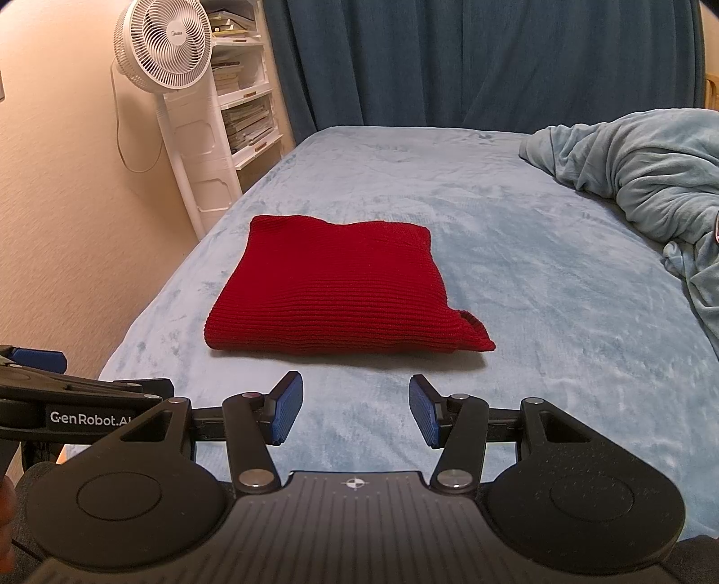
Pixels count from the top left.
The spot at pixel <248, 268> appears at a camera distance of 462mm.
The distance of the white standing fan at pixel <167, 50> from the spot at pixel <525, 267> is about 959mm.
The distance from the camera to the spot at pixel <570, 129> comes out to 763mm.
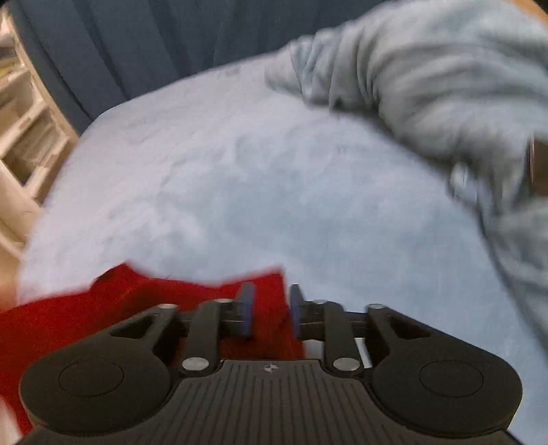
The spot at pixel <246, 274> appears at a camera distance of 343mm.
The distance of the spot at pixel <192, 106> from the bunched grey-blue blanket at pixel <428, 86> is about 677mm.
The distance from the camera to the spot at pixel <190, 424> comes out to 37mm.
